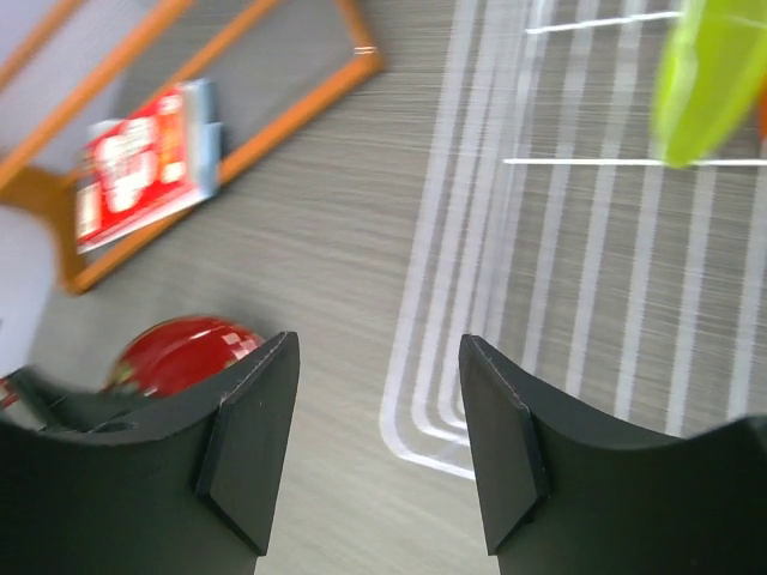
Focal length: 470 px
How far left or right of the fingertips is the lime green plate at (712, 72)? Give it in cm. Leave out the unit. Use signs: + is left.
-17.3

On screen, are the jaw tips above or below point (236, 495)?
above

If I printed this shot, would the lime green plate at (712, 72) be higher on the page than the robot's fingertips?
yes

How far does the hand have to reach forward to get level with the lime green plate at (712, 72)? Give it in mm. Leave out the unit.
160

